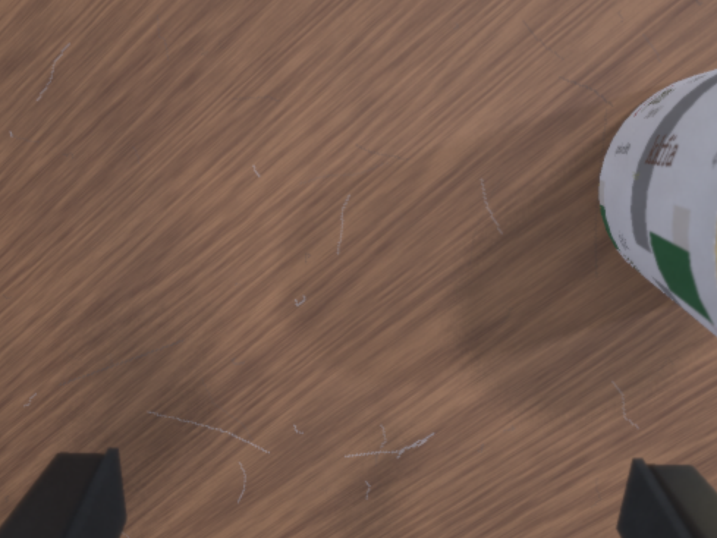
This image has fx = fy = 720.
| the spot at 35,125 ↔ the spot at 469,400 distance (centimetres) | 18.1 |
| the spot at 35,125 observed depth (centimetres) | 25.5 |
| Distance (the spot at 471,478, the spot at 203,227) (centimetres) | 12.9 |
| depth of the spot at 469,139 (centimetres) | 23.3 |
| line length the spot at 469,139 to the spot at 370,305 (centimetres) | 6.4 |
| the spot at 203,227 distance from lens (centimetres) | 25.2 |
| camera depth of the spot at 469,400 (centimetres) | 24.8 |
